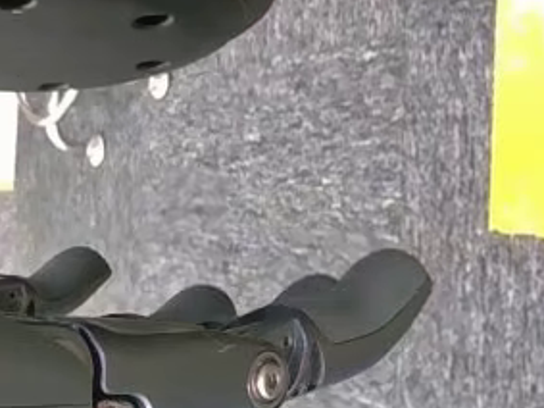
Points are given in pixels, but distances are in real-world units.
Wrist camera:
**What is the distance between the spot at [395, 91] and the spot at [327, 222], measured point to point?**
14.6 centimeters

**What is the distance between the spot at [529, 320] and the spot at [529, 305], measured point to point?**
1.2 centimeters

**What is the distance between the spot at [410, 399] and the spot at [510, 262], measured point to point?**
15.9 centimeters

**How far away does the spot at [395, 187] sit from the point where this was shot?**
81.6 centimeters

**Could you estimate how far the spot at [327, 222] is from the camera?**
87.0 centimeters

